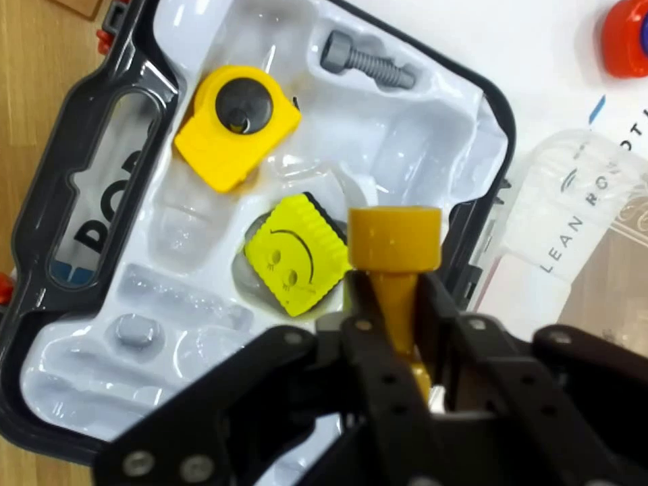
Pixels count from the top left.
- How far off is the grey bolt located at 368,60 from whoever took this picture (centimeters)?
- 27.5 centimeters.
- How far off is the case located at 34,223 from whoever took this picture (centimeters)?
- 24.1 centimeters.
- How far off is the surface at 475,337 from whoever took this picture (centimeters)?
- 12.4 centimeters.
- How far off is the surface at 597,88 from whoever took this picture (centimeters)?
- 38.2 centimeters.
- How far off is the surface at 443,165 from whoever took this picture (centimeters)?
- 31.8 centimeters.
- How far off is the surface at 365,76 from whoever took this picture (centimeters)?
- 27.8 centimeters.
